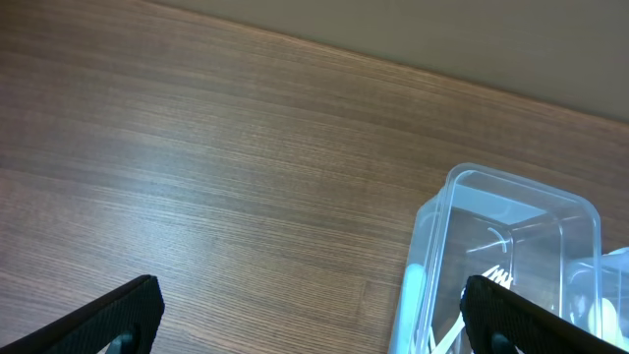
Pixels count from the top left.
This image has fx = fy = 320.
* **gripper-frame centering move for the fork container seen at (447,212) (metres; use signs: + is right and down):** +0.112, +0.072
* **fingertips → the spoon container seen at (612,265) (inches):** 16.0
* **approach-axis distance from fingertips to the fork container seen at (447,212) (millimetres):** 157
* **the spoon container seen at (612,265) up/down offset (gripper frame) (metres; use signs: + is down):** +0.160
